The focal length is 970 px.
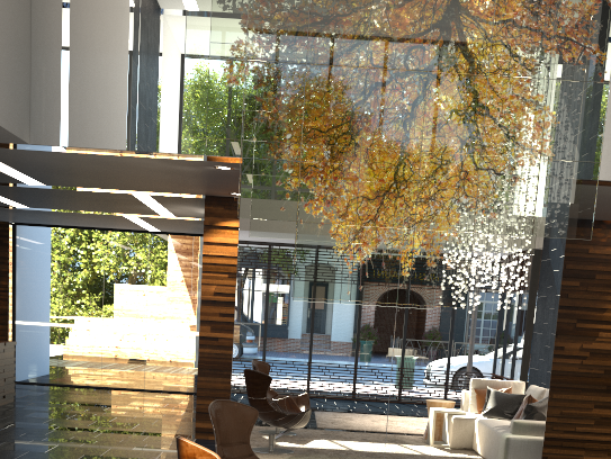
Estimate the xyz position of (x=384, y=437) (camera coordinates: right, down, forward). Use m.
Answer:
(0.71, 1.80, 8.50)

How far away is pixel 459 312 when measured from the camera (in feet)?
28.2

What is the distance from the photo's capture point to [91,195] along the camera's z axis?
40.5 ft

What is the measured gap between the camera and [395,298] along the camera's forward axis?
768 cm

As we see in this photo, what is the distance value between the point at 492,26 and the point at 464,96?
520 mm

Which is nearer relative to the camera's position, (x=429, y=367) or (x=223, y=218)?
(x=429, y=367)

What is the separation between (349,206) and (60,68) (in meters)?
2.82

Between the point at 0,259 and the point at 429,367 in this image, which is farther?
the point at 0,259

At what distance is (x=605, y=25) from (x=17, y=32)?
178 inches

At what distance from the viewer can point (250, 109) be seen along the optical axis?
7794 millimetres

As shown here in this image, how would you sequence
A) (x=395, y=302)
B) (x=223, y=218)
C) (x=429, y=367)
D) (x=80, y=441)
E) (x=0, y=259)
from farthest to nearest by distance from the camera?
(x=0, y=259), (x=223, y=218), (x=80, y=441), (x=429, y=367), (x=395, y=302)

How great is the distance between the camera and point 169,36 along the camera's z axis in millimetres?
8774

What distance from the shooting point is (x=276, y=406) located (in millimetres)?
8517

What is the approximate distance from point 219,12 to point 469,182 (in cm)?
223

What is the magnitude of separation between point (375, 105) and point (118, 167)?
3008 millimetres

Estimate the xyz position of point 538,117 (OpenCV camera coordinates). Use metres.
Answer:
(1.74, -0.79, 7.81)

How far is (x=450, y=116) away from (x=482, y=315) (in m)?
1.79

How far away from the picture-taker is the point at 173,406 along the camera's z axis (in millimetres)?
15006

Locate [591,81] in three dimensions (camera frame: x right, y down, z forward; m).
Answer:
(2.12, -1.04, 7.83)

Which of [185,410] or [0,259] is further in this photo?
[0,259]

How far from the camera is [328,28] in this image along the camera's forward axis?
7.85 m

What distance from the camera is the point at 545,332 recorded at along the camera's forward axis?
859cm

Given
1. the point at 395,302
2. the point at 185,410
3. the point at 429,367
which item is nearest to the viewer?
the point at 395,302
